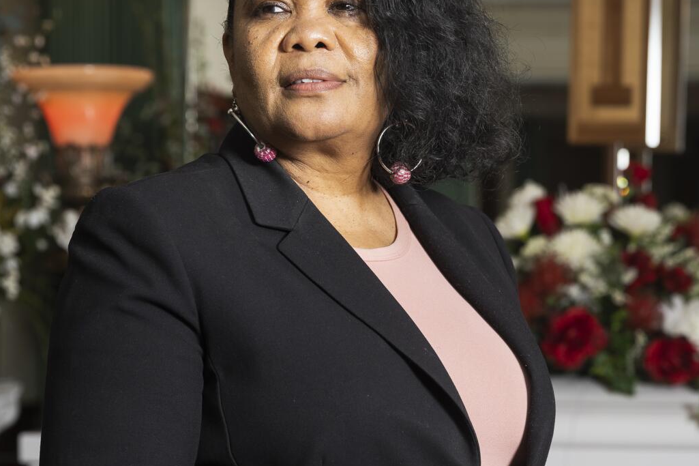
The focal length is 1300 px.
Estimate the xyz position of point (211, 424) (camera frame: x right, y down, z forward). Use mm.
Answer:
(-123, 170, 1165)

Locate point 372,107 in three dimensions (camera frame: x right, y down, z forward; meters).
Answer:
(0.02, -0.13, 1.32)

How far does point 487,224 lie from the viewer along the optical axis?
162cm

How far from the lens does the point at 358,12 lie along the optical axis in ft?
4.21

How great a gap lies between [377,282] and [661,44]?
7.53 feet

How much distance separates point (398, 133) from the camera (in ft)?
4.50

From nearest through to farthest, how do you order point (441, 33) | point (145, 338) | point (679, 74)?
point (145, 338), point (441, 33), point (679, 74)

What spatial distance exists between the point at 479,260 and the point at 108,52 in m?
2.40

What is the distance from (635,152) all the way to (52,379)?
245 cm

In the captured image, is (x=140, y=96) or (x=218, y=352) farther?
(x=140, y=96)

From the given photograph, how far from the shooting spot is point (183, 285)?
1.14 metres

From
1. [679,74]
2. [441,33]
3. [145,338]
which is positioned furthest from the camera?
[679,74]

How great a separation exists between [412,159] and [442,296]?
0.15m

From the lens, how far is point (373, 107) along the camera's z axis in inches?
51.9

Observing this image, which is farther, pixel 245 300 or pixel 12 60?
pixel 12 60

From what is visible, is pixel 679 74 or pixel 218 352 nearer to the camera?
pixel 218 352

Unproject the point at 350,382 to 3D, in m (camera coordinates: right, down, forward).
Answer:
(0.00, 0.13, 1.17)

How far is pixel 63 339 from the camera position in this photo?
112cm

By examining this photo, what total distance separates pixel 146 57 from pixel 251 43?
2.46 metres

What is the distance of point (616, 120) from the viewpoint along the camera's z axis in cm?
322

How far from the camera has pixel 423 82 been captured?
132cm

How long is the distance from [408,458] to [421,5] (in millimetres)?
447

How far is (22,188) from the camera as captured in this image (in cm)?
300
